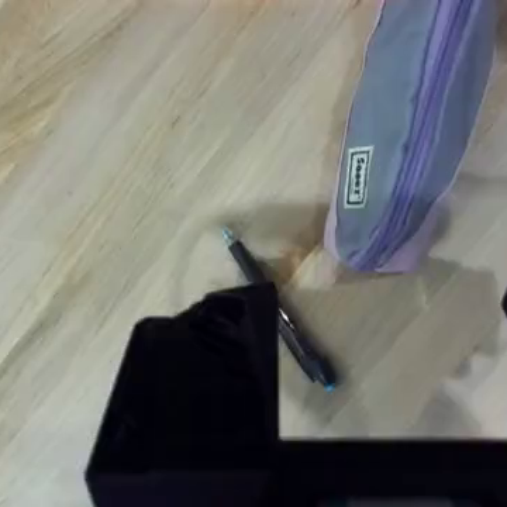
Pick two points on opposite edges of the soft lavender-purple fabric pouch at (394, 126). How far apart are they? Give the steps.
True size ≈ 7.8 cm
Opposite edges: (347, 114), (467, 147)
Size in the image = √((467 − 347)² + (147 − 114)²) = 124 px
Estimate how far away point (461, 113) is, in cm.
30.7
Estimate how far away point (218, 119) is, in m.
0.398
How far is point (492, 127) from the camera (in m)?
0.379
